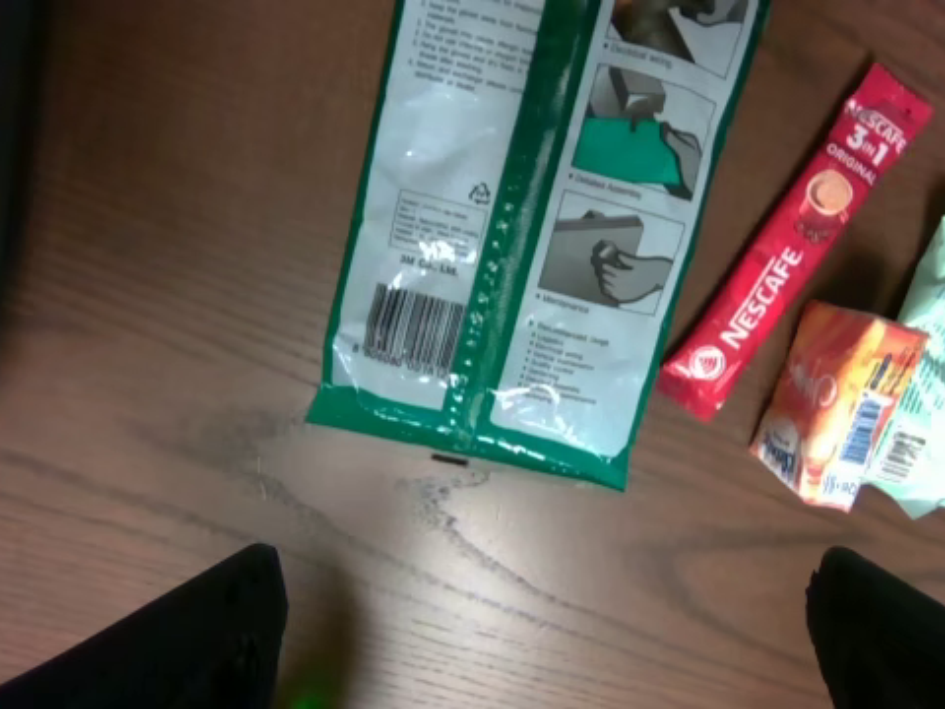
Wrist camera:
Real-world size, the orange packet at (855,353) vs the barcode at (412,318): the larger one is the orange packet.
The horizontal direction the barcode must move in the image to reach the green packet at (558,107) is right.
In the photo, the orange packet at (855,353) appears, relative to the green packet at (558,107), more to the right.
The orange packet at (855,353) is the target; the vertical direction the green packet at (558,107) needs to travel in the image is down.
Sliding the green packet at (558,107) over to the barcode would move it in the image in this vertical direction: down.
